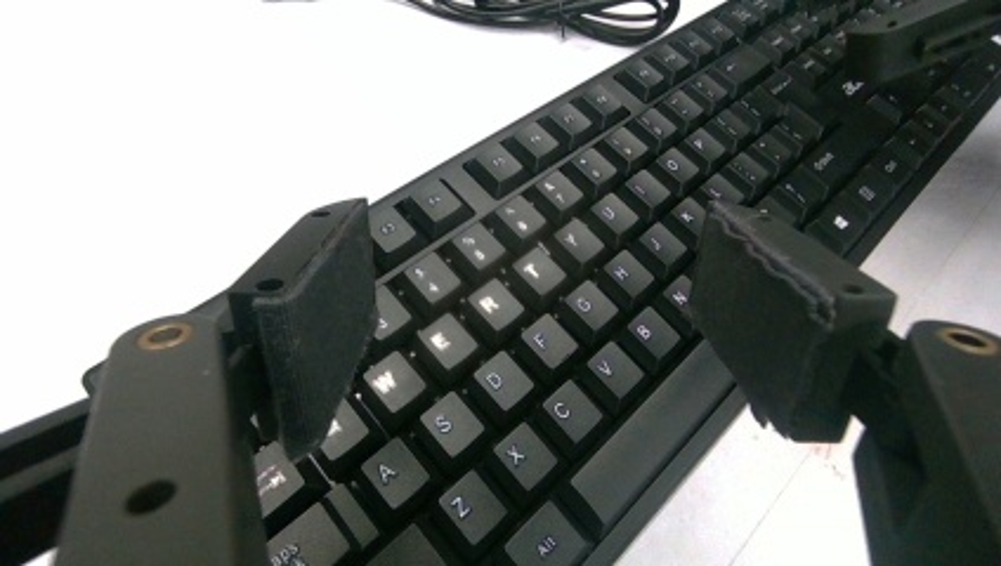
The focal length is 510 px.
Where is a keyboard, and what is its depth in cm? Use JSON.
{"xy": [539, 406], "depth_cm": 14.5}
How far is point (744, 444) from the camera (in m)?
0.168
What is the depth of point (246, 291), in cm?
7.5
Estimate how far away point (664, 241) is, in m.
0.177
